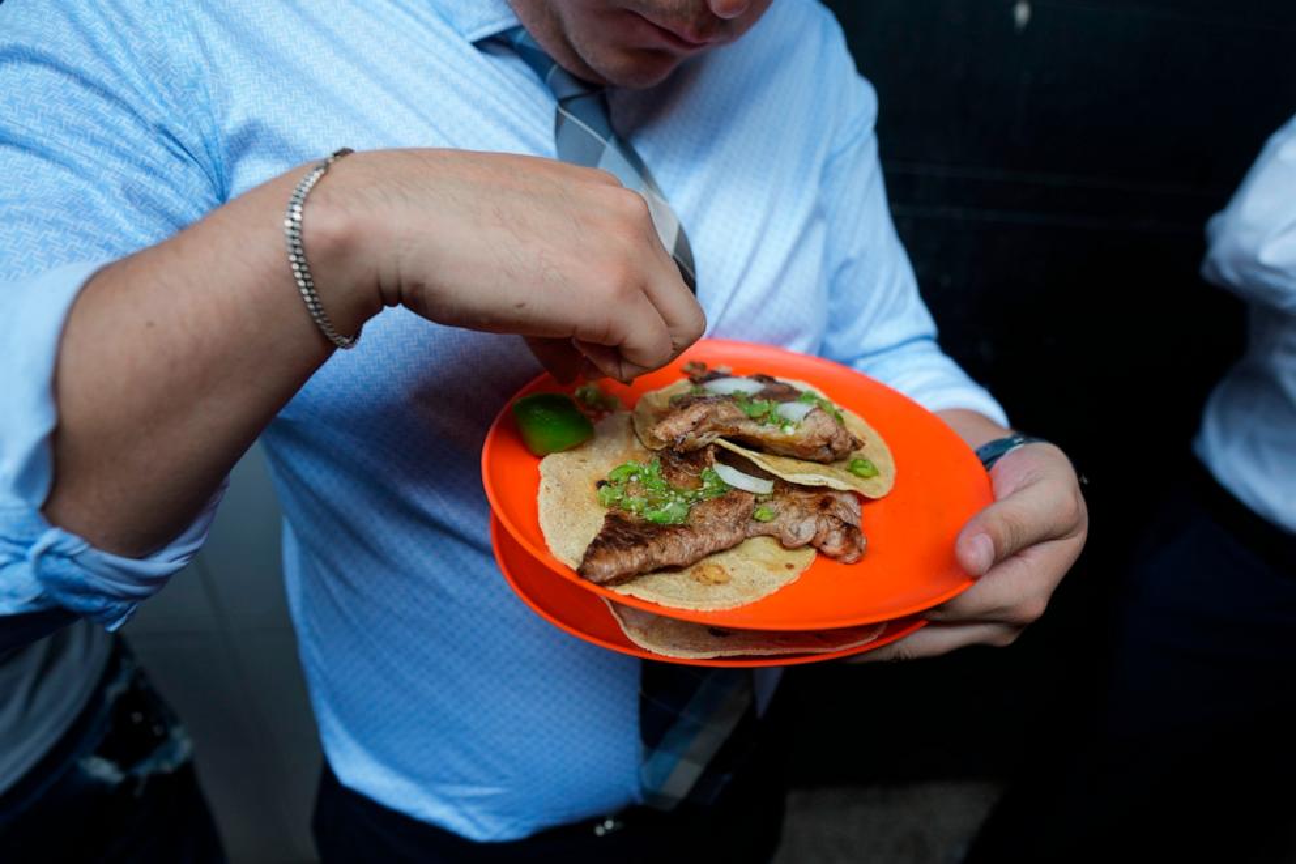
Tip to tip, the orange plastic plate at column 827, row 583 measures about 23.9cm.
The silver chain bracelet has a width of 0.6cm.
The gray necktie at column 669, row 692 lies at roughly 48.5cm from the camera.
